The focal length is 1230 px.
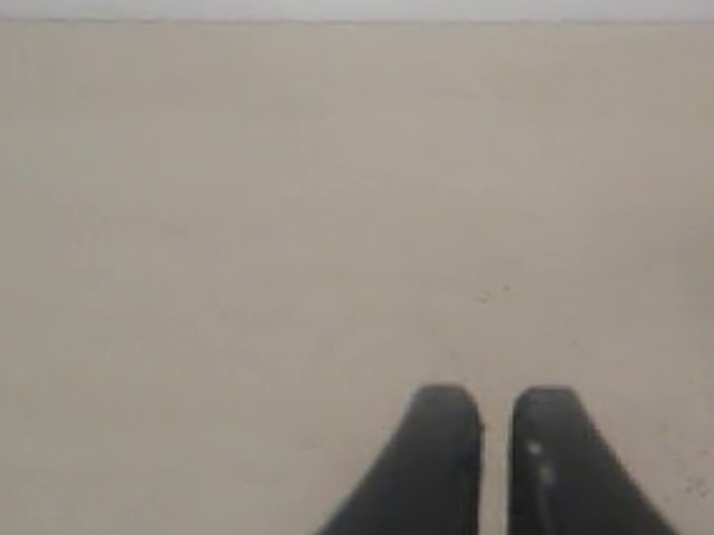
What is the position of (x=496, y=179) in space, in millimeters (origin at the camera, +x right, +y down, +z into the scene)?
(60, -38, 531)

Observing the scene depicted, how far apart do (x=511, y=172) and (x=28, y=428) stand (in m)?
0.228

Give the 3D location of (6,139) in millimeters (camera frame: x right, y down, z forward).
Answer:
(-152, -57, 568)

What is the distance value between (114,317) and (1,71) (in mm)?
214

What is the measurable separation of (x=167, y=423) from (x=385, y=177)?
167 millimetres

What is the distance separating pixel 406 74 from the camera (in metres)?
0.616

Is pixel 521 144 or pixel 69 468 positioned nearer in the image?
pixel 69 468

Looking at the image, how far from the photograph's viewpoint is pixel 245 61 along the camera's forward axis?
0.631 m

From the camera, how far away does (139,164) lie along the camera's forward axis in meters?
0.549

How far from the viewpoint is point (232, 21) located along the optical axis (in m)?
0.653

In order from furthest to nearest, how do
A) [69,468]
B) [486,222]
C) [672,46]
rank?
1. [672,46]
2. [486,222]
3. [69,468]

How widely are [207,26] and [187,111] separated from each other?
0.307 feet

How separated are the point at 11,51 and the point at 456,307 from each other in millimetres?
302

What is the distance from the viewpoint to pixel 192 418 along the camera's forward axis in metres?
0.416

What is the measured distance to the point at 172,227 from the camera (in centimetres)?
50.8

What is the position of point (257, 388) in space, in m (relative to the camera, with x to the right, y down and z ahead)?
(-0.033, 0.040, 0.426)

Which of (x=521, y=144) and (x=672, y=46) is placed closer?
(x=521, y=144)

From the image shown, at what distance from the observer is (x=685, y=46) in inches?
25.23

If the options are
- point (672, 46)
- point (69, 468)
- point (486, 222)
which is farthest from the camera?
point (672, 46)

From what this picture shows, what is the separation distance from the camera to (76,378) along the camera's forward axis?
434mm

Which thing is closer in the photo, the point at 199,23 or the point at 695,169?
the point at 695,169

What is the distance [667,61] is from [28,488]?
388 millimetres

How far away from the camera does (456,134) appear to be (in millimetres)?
565
